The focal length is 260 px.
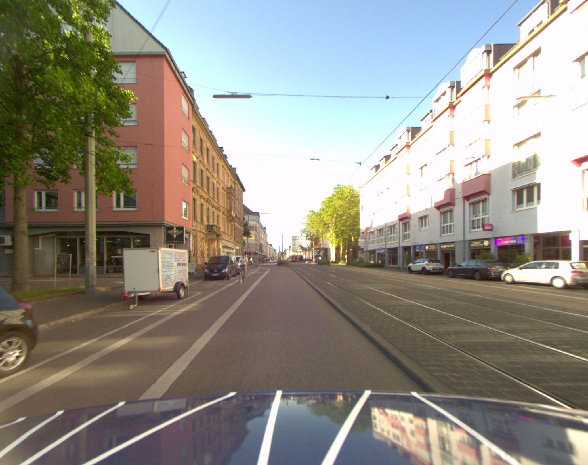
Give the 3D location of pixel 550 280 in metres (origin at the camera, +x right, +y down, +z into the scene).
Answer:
(13.21, 2.57, 14.19)

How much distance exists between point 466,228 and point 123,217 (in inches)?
1095

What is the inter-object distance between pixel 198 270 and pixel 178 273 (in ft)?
52.2

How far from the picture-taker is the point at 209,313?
8.03 metres

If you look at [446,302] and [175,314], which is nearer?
[175,314]

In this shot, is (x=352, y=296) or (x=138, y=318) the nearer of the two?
(x=138, y=318)

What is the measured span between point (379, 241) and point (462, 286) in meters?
24.5

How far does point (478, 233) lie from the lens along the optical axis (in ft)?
76.0

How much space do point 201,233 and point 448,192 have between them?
987 inches

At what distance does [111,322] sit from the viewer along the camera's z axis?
7088 mm

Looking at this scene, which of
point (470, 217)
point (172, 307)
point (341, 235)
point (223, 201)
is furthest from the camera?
point (341, 235)

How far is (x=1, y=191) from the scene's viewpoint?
37.0 feet

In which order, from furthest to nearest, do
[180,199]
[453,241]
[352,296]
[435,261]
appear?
[435,261] > [453,241] > [180,199] > [352,296]

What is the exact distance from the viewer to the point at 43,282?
1587cm

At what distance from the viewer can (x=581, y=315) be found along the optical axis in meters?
9.76

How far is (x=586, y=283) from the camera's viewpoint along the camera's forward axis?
13.2 metres

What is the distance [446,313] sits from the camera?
8937 mm

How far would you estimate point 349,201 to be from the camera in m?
58.5

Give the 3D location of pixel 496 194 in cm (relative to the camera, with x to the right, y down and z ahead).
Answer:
(1528, -277, 2127)

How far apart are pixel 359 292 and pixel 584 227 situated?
12.7 meters

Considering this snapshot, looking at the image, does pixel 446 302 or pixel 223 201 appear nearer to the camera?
pixel 446 302

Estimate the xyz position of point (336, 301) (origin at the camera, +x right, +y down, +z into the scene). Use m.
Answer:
(1.80, 3.02, 11.20)

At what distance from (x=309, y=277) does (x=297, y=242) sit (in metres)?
29.0
